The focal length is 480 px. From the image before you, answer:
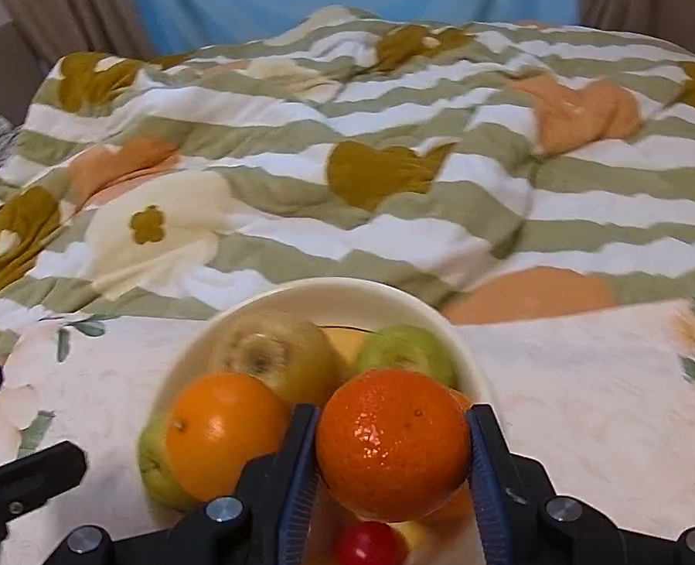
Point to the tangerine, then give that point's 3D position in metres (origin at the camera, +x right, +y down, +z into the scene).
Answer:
(391, 443), at (0.009, 0.034, 0.097)

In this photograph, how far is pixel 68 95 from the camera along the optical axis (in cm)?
91.6

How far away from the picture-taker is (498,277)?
1.705 feet

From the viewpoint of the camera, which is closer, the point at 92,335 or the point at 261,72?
the point at 92,335

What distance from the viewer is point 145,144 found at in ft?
2.66

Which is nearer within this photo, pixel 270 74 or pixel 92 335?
pixel 92 335

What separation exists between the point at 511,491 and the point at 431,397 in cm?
3.2

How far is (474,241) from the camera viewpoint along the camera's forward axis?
513mm

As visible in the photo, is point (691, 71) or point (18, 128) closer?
point (691, 71)

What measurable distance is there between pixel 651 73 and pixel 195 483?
37.79 inches

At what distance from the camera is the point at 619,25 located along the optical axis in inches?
38.12

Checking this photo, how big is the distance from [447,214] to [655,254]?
9.75 inches

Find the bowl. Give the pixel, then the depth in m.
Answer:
[471, 368], 0.233 m

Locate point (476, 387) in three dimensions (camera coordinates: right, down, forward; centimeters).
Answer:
(6.4, 5.2, 22.7)

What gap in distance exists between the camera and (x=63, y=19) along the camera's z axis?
1120 millimetres

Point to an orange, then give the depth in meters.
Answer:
(225, 433), 0.178 meters

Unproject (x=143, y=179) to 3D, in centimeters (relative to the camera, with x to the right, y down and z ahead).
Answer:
(-37.2, -18.7, 79.3)

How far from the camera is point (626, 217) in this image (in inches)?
21.64

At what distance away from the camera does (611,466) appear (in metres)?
0.21

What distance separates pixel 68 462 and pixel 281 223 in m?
0.55
